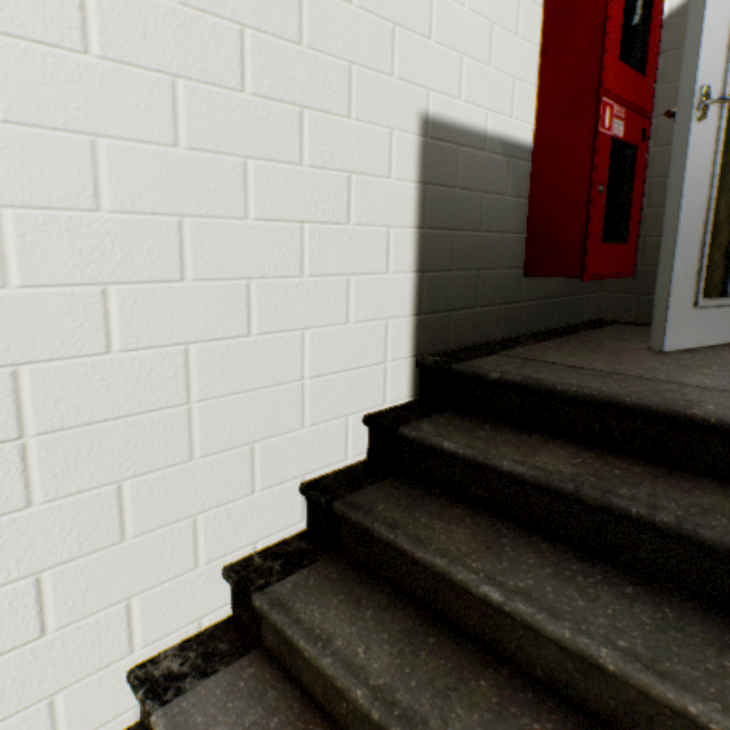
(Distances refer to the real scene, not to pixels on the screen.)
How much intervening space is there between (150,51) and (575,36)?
193 cm

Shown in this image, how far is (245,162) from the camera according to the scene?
131cm

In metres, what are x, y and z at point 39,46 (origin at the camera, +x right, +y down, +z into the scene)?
(-0.68, -0.66, 0.93)

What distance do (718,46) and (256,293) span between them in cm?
203

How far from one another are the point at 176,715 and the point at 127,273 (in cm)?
109

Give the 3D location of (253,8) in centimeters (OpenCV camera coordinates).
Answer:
(-30, -96, 125)

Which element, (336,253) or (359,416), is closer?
(336,253)

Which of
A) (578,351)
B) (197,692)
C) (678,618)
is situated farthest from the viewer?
(578,351)

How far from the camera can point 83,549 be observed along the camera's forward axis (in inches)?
46.4

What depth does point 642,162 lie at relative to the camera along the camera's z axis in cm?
263

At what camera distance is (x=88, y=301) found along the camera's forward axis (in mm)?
1084

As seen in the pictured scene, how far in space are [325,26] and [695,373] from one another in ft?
5.52

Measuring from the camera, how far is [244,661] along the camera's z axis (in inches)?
54.3

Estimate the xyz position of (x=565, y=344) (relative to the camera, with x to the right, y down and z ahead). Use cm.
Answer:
(91, -10, 237)

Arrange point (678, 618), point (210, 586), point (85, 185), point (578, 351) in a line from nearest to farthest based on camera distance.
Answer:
point (85, 185)
point (678, 618)
point (210, 586)
point (578, 351)

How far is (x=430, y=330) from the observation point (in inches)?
80.8

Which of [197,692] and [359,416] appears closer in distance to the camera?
[197,692]

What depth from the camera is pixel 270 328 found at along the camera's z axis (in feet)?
4.83

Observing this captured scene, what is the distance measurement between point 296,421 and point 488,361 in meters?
0.81

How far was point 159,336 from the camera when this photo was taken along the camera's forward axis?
1223mm

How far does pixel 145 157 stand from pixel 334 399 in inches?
37.8

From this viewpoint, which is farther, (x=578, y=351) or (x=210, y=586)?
(x=578, y=351)

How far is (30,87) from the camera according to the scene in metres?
0.93
